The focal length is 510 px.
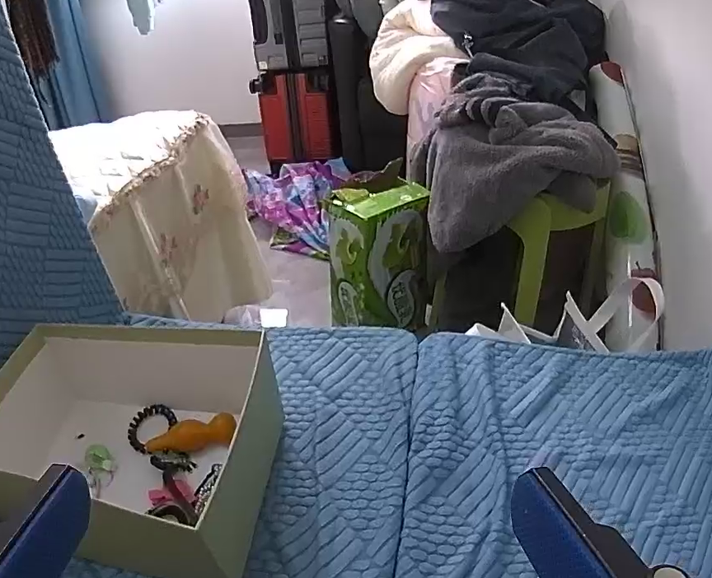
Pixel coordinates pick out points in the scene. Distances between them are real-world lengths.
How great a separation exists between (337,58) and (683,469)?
1.478m

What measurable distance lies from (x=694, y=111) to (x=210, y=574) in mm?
903

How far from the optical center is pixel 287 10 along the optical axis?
4.820 ft

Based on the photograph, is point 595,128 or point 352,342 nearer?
point 352,342

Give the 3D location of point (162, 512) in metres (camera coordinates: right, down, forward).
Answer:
(-0.155, 0.183, 0.364)

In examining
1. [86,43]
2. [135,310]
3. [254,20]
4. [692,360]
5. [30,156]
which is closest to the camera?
[30,156]

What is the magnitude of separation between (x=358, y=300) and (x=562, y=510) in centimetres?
93.5

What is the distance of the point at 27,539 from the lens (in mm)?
66

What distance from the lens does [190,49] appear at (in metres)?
2.159

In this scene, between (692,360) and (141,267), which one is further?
(141,267)

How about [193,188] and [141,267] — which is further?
[193,188]

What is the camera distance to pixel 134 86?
2282mm

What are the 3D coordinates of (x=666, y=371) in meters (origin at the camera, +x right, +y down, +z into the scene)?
(0.358, 0.086, 0.497)

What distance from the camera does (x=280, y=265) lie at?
56.30 inches

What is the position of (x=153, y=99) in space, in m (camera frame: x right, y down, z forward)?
(-1.008, -0.995, 2.328)

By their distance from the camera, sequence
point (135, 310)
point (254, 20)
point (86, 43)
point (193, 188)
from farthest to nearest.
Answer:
point (86, 43)
point (254, 20)
point (193, 188)
point (135, 310)

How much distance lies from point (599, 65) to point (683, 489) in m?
0.891

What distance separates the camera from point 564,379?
488mm

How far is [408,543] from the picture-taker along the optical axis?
347 millimetres

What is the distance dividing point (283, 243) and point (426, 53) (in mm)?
696

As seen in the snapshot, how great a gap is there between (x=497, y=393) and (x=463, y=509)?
0.440ft

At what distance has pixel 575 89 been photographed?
0.872 m

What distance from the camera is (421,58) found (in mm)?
1115
